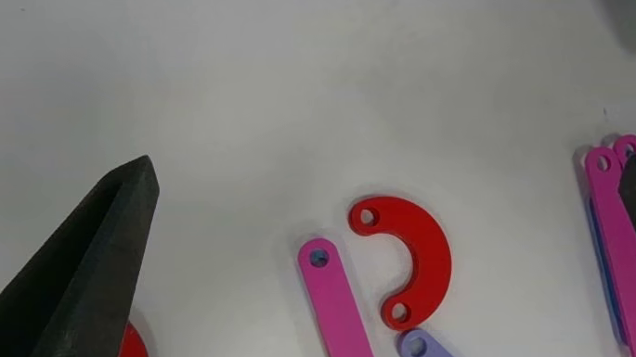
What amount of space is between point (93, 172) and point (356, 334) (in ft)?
0.484

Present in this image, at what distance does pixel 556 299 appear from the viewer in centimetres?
31.7

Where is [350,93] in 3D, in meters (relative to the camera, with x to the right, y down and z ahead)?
(0.018, -0.045, 0.319)

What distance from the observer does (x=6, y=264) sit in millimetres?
276

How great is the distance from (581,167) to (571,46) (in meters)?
0.073

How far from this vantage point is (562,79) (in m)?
0.342

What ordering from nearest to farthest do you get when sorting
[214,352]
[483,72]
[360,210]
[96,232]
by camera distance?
[96,232] < [214,352] < [360,210] < [483,72]

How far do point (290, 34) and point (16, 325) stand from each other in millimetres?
258

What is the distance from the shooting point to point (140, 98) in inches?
11.84

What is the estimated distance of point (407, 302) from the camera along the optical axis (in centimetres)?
29.7

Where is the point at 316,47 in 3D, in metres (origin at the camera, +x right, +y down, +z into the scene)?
(0.000, -0.069, 0.321)

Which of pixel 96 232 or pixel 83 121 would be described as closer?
pixel 96 232

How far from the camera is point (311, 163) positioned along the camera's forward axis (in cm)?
30.8

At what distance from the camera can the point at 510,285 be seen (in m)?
0.314

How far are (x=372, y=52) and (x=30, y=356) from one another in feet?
0.899

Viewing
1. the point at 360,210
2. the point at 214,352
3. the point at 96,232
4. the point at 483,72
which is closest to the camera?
the point at 96,232

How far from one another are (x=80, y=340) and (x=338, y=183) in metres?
0.228

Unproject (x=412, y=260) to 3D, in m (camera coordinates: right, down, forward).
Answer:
(0.050, 0.042, 0.307)

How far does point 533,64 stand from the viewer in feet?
1.118

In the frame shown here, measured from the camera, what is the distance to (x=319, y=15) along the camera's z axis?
1.066 ft

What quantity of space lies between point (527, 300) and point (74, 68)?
0.260 metres

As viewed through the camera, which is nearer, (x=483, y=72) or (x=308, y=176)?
(x=308, y=176)

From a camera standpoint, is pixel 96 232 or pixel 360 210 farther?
pixel 360 210
